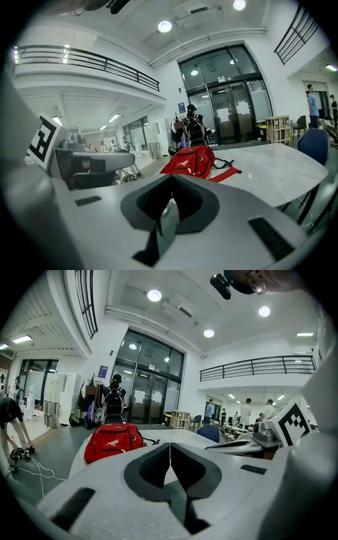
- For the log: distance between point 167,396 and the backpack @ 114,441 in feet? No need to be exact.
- 13 ft
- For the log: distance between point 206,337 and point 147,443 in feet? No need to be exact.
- 17 ft
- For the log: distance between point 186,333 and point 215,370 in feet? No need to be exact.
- 8 ft
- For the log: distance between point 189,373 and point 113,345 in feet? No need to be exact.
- 13 ft
